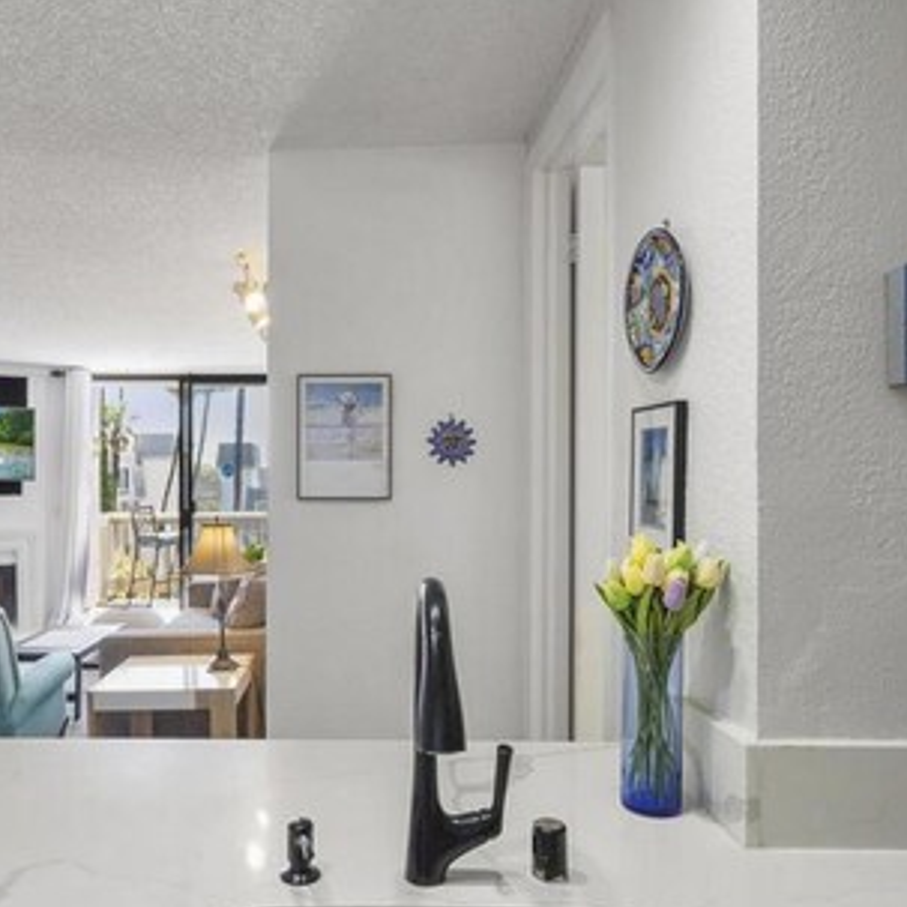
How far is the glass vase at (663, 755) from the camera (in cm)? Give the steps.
Edge pixels: (679, 648), (675, 816)
Physical span ≈ 21.2 cm
Span in the image = √((679 - 675)² + (816 - 648)²) = 168 px
Focal length ≈ 860 px
Distance from the camera = focal length × physical span / span in the image = 860 × 21.2 / 168 = 108.5 cm
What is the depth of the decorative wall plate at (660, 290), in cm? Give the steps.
Edge pixels: (657, 225), (657, 373)
Physical span ≈ 22.7 cm
Span in the image = 373 - 225 = 148 px
Distance from the camera = focal length × physical span / span in the image = 860 × 22.7 / 148 = 131.9 cm
